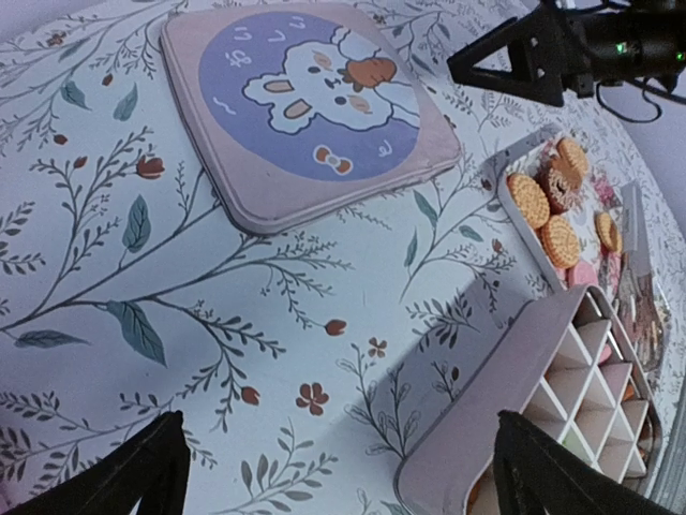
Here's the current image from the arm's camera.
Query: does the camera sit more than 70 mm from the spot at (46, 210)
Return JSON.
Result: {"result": true}
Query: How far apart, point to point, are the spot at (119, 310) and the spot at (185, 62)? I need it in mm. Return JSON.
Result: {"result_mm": 164}
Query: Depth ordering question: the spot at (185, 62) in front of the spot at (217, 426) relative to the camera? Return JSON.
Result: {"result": false}
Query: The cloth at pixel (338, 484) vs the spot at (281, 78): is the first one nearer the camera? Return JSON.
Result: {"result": true}
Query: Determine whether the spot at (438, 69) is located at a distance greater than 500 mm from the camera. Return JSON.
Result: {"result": false}
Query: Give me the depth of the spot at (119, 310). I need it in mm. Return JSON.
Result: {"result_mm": 151}
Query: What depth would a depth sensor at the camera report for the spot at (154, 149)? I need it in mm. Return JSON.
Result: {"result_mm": 183}
